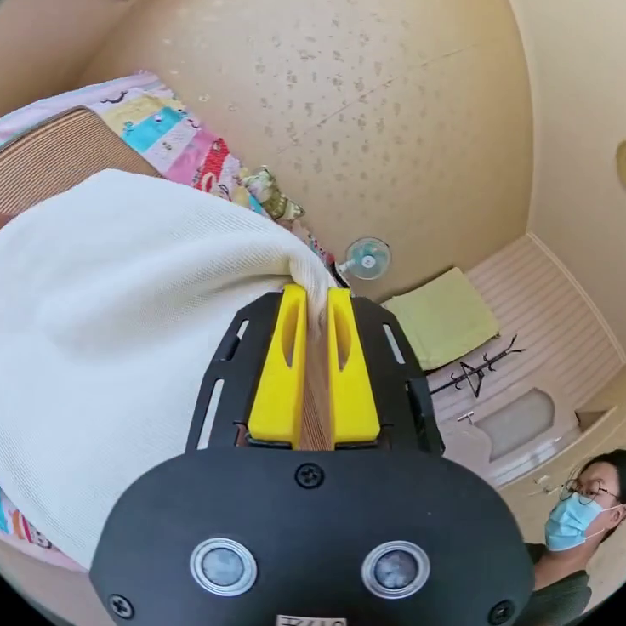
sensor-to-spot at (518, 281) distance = 252 cm
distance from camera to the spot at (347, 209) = 190 cm
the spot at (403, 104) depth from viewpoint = 121 cm
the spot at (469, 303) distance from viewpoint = 253 cm
